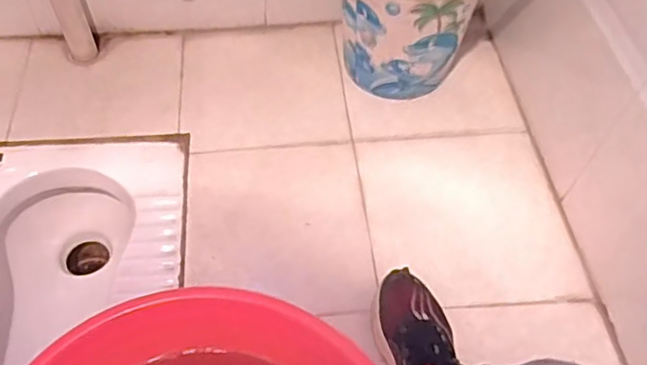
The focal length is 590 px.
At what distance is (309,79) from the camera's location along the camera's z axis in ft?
3.710

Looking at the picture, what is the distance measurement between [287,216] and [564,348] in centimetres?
43.8

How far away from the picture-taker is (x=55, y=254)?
1.067m

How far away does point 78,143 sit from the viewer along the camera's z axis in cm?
103.4

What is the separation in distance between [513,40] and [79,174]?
839 millimetres

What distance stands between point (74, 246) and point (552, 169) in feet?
2.907

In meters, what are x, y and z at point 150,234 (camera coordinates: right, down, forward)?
(-0.283, 0.085, 0.948)

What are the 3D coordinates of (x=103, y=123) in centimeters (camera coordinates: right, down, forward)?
(-40.7, -10.9, 105.4)

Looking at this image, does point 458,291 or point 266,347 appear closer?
point 266,347

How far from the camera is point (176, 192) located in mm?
990

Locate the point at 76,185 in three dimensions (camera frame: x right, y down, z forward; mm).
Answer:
(-444, 5, 1022)

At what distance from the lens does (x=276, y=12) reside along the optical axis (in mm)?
1185

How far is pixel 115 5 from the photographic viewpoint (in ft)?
3.770

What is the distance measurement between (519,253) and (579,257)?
0.281ft

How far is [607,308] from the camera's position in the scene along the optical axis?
0.888m

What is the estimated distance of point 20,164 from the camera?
100.0 centimetres

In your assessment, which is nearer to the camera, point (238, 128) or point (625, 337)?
point (625, 337)

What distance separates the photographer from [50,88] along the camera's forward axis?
1100 mm

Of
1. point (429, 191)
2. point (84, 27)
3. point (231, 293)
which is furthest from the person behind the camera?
point (84, 27)

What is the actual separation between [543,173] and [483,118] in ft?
0.458

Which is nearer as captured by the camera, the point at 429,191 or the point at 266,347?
the point at 266,347

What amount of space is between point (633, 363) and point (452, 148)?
41.0cm

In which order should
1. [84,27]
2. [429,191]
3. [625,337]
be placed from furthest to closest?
[84,27]
[429,191]
[625,337]
